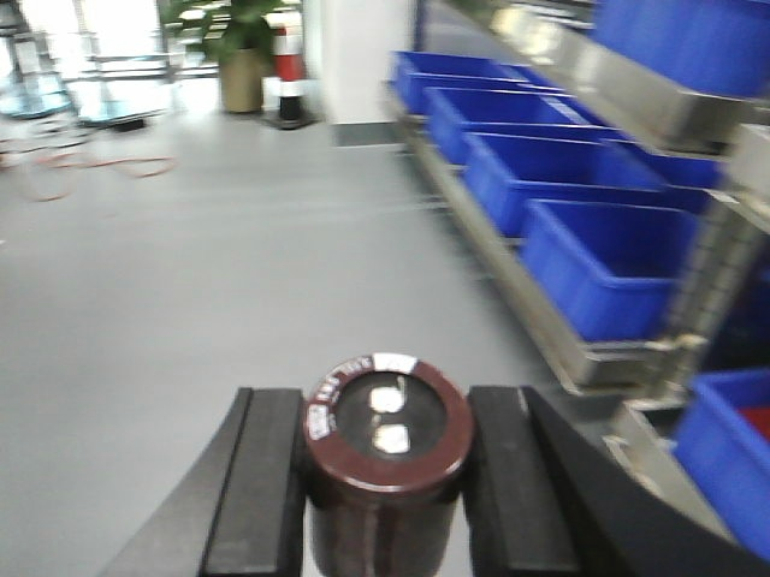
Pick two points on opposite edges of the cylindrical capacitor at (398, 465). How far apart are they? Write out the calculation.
True size ≈ 2.6 cm
Edge pixels: (314, 465), (462, 465)
Apparent size = 462 - 314 = 148 px
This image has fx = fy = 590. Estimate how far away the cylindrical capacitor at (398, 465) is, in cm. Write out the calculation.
Depth = focal length · true size / apparent size = 590 · 2.6 / 148 = 10.4 cm
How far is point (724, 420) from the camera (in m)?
0.990
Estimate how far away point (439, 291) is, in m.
1.986
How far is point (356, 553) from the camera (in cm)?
11.3
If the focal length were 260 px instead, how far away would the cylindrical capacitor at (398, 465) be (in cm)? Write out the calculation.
Depth = focal length · true size / apparent size = 260 · 2.6 / 148 = 4.6 cm
